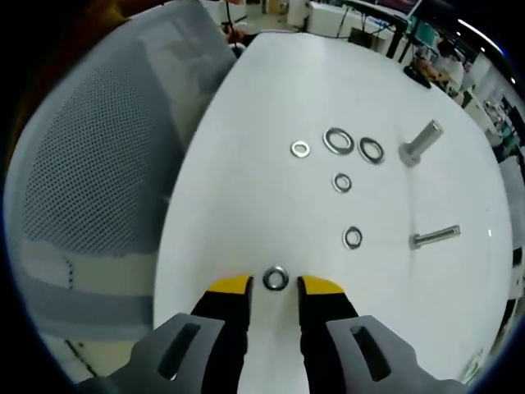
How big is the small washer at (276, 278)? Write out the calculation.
Real size: about 1.9 cm
Endpoints: (262, 278), (288, 278)
Apparent size = 288 - 262 = 26 px
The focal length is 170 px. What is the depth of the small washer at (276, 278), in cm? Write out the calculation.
Depth = focal length * real size / apparent size = 170 * 1.9 / 26 = 12.4 cm
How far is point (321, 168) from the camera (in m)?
0.154
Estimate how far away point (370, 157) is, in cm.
15.8
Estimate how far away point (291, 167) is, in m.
0.154
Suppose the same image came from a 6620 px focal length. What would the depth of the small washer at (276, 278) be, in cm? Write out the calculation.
Depth = focal length * real size / apparent size = 6620 * 1.9 / 26 = 483.8 cm
